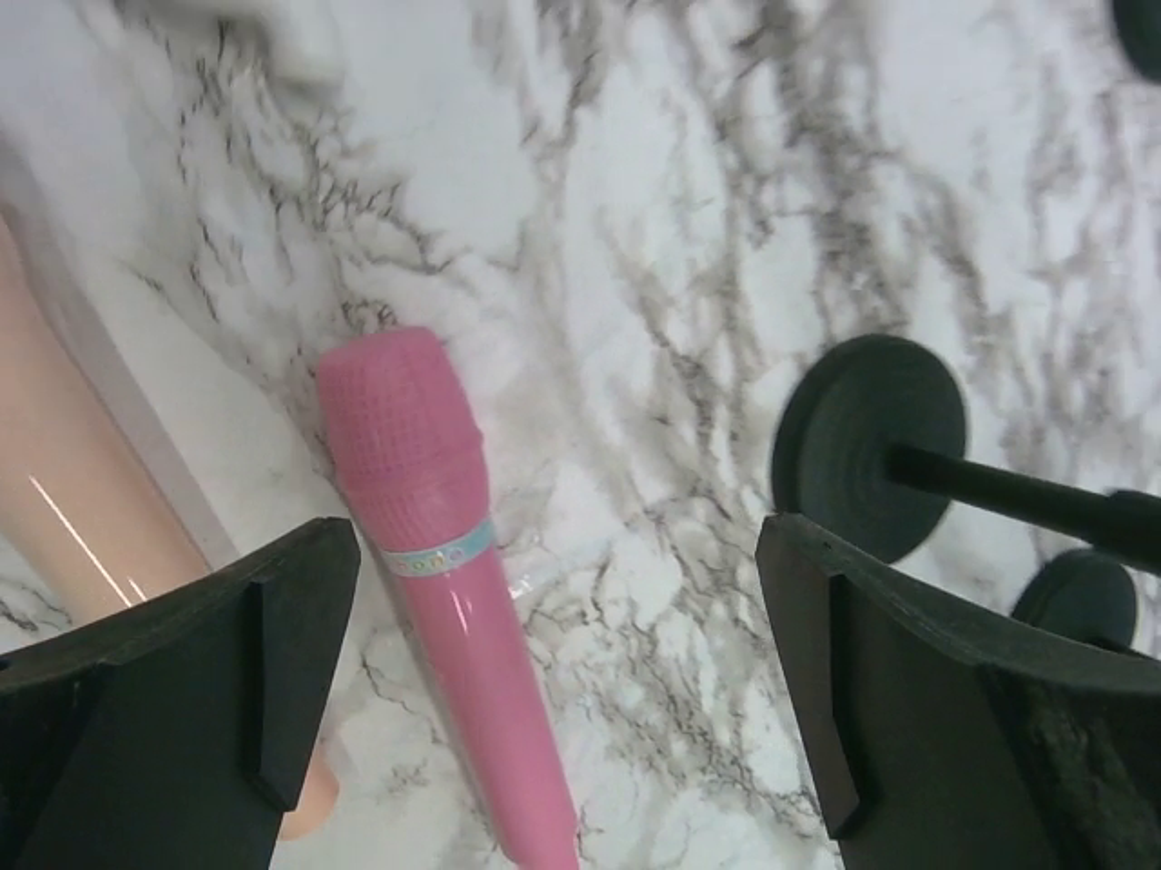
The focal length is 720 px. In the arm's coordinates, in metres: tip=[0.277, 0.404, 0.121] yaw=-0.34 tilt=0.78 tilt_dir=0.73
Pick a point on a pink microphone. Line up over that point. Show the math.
Pink microphone: at (405, 439)
Spot straight below the gripper: (464, 464)
Gap right in the image ≈ -0.016 m
Gap up in the image ≈ 0.009 m
Image right, in the arm's axes = (cos(yaw), sin(yaw)) = (cos(-0.34), sin(-0.34)) = (0.943, -0.333)
Image up, in the arm's axes = (-sin(yaw), cos(yaw)) = (0.333, 0.943)
Move = gap right × image right + gap up × image up = -0.016 × (0.943, -0.333) + 0.009 × (0.333, 0.943) = (-0.012, 0.014) m
New position = tip + move = (0.277, 0.404) + (-0.012, 0.014) = (0.265, 0.418) m
Distance to move = √((-0.012)² + 0.014²) = 0.018 m
Lined up to begin with (within 0.02 m)? 0.018 < 0.02, so yes
